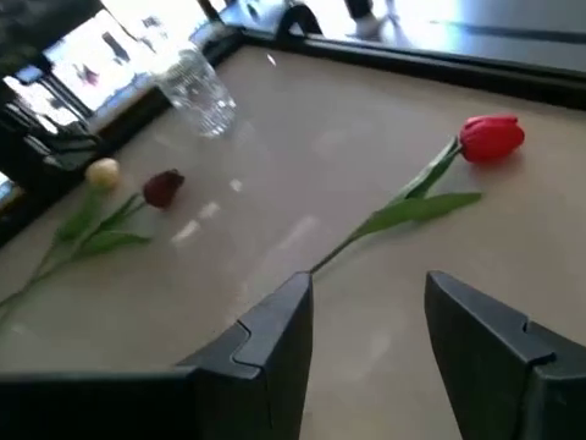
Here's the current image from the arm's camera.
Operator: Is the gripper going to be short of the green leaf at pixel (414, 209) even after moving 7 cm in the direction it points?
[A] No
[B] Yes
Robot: B
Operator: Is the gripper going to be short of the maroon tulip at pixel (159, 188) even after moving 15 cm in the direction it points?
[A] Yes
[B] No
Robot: A
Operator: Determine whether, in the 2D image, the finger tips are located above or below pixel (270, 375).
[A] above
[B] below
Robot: A
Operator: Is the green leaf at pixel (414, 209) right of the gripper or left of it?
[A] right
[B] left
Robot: A
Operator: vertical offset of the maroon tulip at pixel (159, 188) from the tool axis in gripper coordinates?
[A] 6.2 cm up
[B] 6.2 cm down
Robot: B
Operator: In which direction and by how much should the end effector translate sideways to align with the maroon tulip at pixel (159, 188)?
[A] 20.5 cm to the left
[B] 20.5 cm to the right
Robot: A
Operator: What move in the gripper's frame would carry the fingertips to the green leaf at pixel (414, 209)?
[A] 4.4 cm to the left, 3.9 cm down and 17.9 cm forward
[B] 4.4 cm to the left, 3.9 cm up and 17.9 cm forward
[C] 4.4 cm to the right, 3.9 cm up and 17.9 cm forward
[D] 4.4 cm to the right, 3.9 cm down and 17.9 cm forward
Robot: D
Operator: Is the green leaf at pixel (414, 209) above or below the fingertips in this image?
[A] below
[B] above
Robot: B
